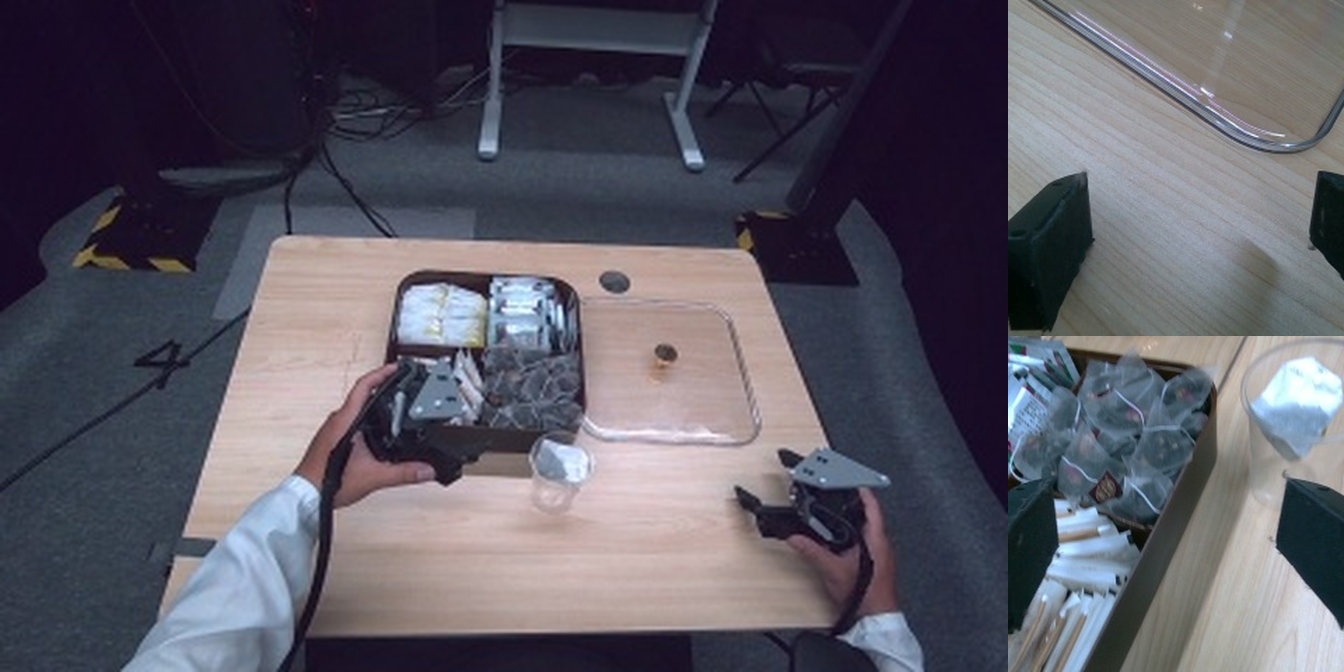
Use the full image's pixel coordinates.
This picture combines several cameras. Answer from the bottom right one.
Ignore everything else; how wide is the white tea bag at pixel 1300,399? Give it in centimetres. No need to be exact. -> approx. 4 cm
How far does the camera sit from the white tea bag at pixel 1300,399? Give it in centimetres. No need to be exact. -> approx. 16 cm
